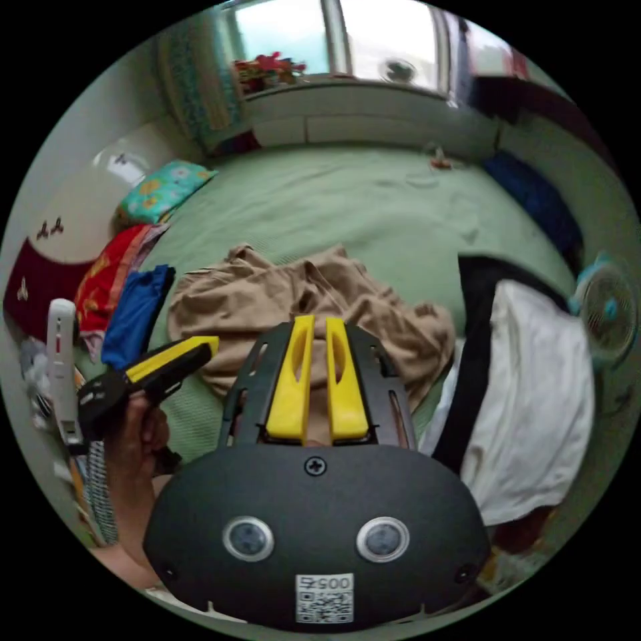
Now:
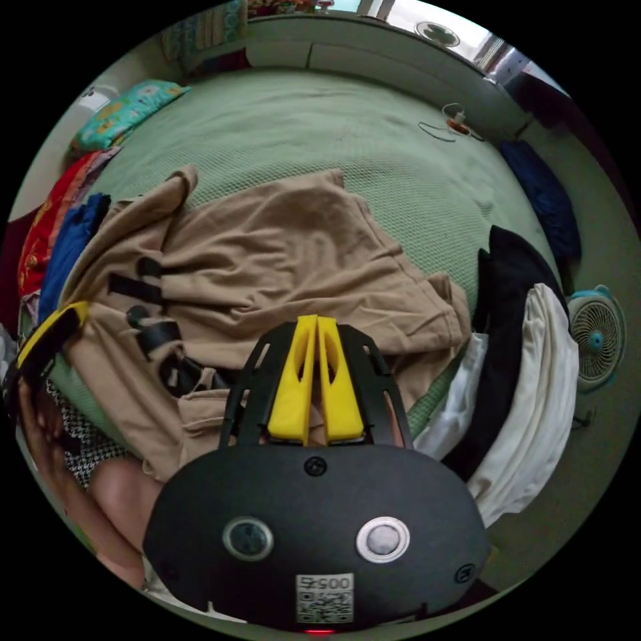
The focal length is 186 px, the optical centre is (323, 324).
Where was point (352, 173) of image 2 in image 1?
[353, 244]
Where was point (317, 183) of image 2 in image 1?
[327, 259]
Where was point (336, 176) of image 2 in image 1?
[340, 250]
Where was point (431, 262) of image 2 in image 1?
[419, 296]
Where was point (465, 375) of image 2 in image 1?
[454, 372]
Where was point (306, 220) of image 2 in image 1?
[324, 285]
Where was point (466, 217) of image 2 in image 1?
[449, 251]
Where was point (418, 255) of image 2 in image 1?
[408, 294]
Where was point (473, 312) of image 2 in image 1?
[463, 327]
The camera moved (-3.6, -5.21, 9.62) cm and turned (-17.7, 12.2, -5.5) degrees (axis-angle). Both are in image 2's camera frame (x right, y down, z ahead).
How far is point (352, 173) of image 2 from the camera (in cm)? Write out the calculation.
Match in image 1: (353, 244)
Lens distortion: too large to triangulate
Depth by eye ≈ 25.4 cm
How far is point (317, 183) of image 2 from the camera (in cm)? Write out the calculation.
Match in image 1: (327, 259)
Lens distortion: too large to triangulate
Depth by eye ≈ 22.0 cm
